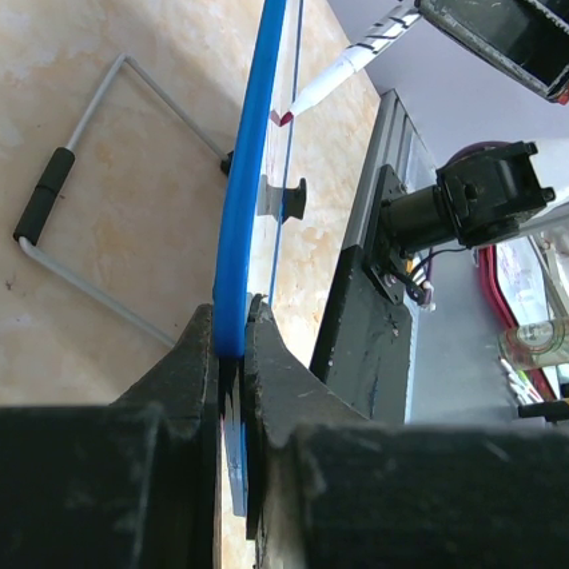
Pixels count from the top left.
Measure the sideways offset of the black grip from the jaws. Roughly is fine.
=> 3 in left.
from the fingertips, is the marker located at (402, 18) under 8.4 in away
Yes or no?
=> Yes.
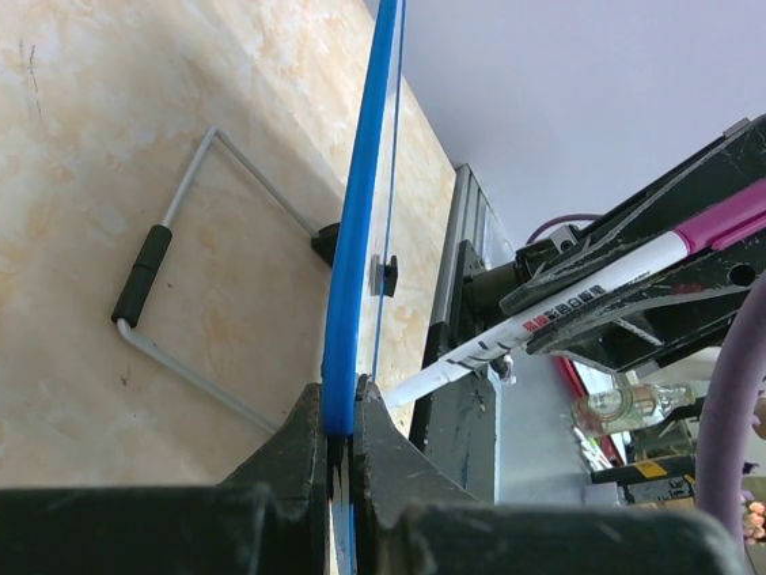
Measure the sideways offset of the marker from the jaws. Roughly is fine.
=> 5 in right.
from the fingertips, is the black grip under 10 in away
Yes or no?
=> Yes.
